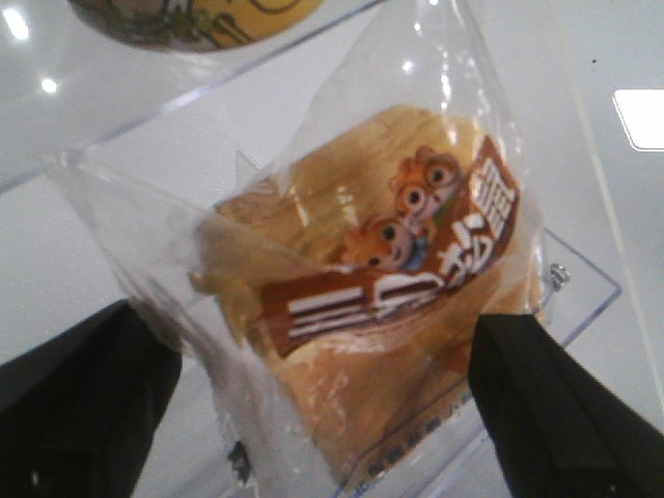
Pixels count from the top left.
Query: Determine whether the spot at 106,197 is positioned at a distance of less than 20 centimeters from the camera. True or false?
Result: False
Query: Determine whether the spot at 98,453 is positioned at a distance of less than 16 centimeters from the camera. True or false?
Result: True
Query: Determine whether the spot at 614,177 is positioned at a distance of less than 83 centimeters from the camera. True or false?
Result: True
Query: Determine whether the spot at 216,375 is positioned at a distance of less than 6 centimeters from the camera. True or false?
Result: False
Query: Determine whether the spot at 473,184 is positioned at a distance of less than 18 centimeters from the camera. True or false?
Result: True
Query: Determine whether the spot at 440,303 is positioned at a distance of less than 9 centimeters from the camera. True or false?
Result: False
